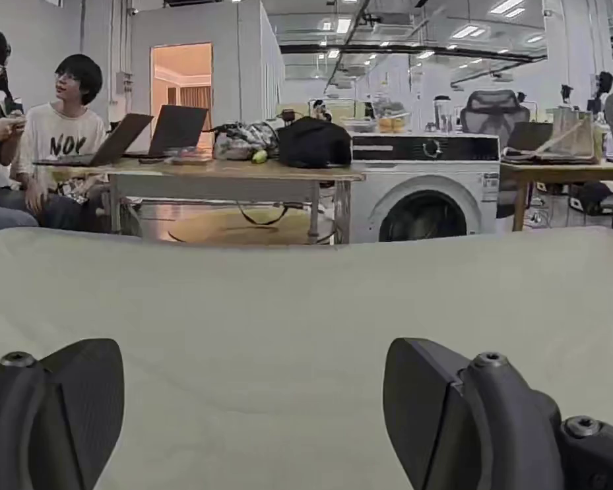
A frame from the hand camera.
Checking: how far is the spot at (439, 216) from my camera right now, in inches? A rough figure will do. 55 inches
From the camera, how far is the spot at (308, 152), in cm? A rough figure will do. 121 centimetres
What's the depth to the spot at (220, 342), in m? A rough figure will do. 0.50 metres
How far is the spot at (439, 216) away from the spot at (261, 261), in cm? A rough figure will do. 83 centimetres
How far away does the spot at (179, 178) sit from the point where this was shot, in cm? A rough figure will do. 120 centimetres
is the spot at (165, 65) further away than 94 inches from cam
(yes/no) yes
